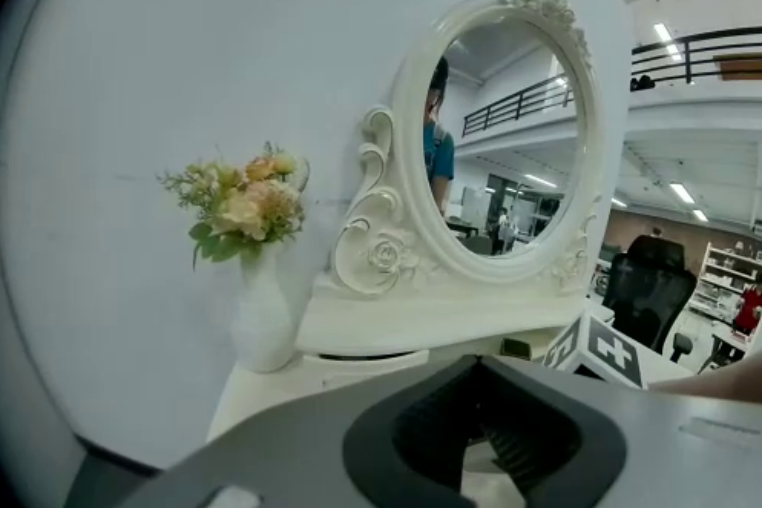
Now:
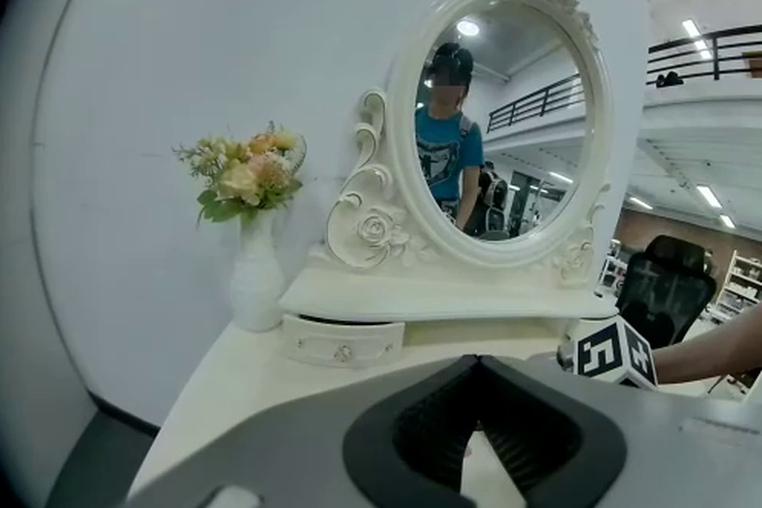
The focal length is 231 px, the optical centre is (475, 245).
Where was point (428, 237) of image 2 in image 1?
[438, 258]
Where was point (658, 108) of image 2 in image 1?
[633, 111]
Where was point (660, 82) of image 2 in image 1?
[633, 85]
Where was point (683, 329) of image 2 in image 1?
[668, 322]
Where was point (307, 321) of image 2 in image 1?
[327, 360]
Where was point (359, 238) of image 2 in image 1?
[369, 264]
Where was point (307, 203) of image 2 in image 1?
[310, 229]
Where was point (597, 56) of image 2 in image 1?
[589, 72]
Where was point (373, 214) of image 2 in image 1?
[383, 239]
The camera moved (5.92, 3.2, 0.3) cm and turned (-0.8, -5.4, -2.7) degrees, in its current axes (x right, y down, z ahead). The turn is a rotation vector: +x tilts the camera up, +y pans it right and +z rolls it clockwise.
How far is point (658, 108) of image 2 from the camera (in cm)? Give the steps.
Same point in image 1: (633, 111)
Lens distortion: too large to triangulate
Depth ≈ 195.2 cm
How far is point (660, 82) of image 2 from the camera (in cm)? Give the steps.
Same point in image 1: (633, 85)
Lens distortion: too large to triangulate
Depth ≈ 207.4 cm
